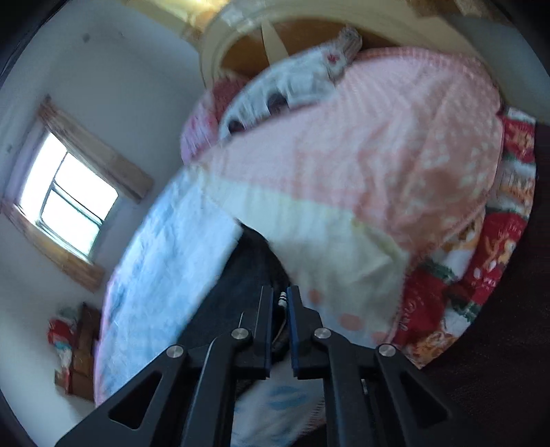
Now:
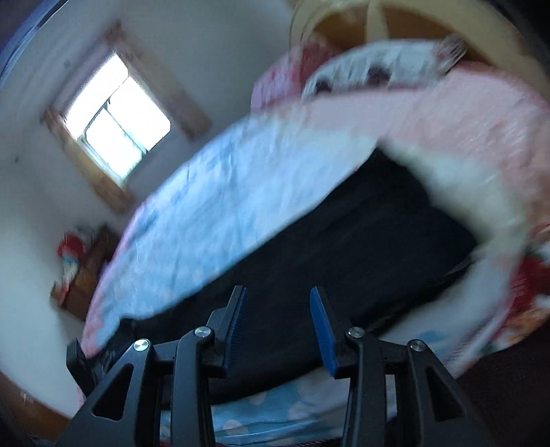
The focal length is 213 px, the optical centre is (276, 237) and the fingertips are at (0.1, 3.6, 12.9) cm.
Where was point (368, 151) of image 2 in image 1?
[258, 204]
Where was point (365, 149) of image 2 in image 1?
[257, 203]
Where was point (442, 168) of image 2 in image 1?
[304, 222]
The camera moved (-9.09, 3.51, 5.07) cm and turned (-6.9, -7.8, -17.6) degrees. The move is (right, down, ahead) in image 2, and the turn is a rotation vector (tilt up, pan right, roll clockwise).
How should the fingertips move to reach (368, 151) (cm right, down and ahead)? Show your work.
Match in image 1: (258, 204)
Lens distortion: too large to triangulate
Depth by eye ~ 24.7 cm
Right of the camera ~ 12.3 cm
Down from the camera ~ -11.5 cm
From the fingertips = (right, down, depth) - fingertips = (12.3, -11.5, 24.7) - (0.1, 3.6, 12.9) = (12.2, -15.1, 11.8) cm
Between the fingers? no
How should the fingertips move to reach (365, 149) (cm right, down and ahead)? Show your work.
Match in image 1: (257, 203)
Lens distortion: too large to triangulate
Depth by eye ~ 25.4 cm
Right of the camera ~ 12.1 cm
Down from the camera ~ -12.0 cm
From the fingertips = (right, down, depth) - fingertips = (12.1, -12.0, 25.4) - (0.1, 3.6, 12.9) = (12.0, -15.6, 12.5) cm
Between the fingers? no
